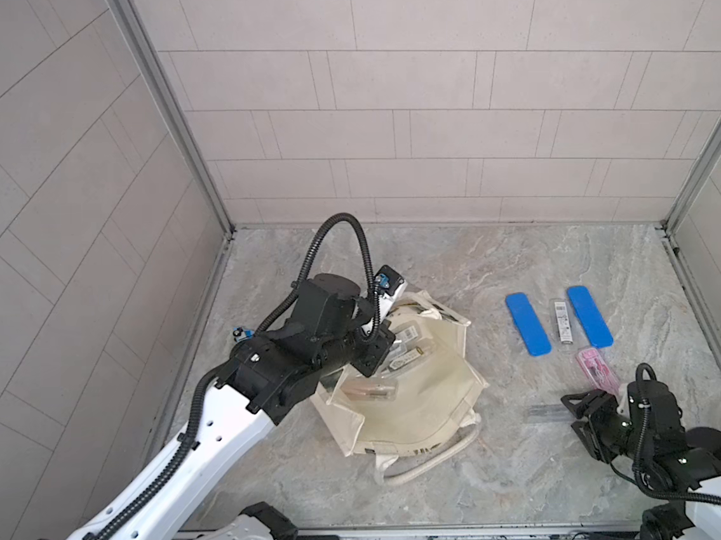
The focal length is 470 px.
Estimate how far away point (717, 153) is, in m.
1.045
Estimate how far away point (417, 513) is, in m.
0.785
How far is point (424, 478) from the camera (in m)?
0.816
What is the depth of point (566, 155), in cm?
109.8
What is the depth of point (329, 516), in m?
0.780
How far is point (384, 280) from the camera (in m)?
0.597
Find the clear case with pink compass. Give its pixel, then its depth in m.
(356, 389), 0.882 m
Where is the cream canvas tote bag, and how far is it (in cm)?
(418, 413), 83.2 cm
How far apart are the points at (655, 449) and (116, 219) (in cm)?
94.8
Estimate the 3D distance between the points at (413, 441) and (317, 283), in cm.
37.6
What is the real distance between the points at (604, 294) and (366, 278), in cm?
68.5
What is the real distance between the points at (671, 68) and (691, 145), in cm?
20.9
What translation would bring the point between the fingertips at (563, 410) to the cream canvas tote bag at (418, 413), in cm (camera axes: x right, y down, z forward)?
-26.4, 0.0, -1.9
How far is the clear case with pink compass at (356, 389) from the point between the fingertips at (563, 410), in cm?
38.4
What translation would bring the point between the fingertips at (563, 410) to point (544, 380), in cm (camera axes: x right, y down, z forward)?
-1.3, -3.2, 8.8
